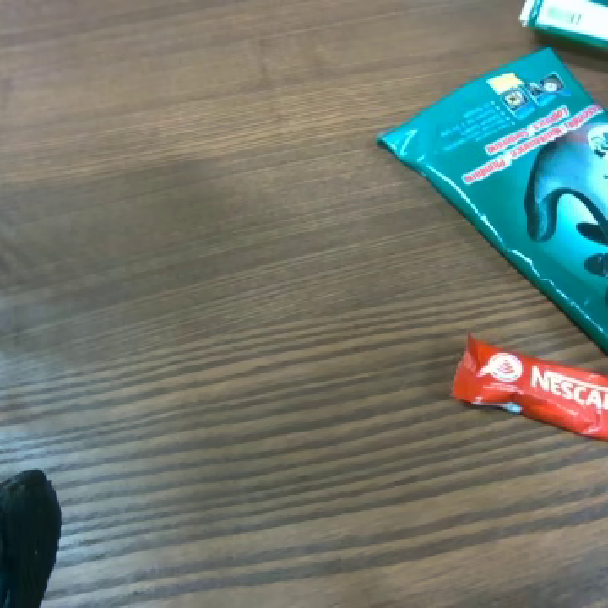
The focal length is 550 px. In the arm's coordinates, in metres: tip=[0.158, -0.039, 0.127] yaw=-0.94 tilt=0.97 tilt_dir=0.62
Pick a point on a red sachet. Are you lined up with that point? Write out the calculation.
Red sachet: at (598, 406)
Where the gripper would land, going straight down: (331, 562)
Gap right in the picture ≈ 0.118 m
Gap up in the picture ≈ 0.065 m
Picture right, in the arm's axes = (cos(yaw), sin(yaw)) = (cos(-0.94), sin(-0.94)) = (0.590, -0.808)
Picture up, in the arm's axes = (-sin(yaw), cos(yaw)) = (0.808, 0.590)
Move = gap right × picture right + gap up × picture up = 0.118 × (0.590, -0.808) + 0.065 × (0.808, 0.590) = (0.122, -0.057) m
Goal = tip + move = (0.158, -0.039) + (0.122, -0.057) = (0.280, -0.096) m
Distance to move = √(0.122² + (-0.057)²) = 0.135 m
Lined up (within 0.02 m)? 0.135 ≥ 0.02, so no
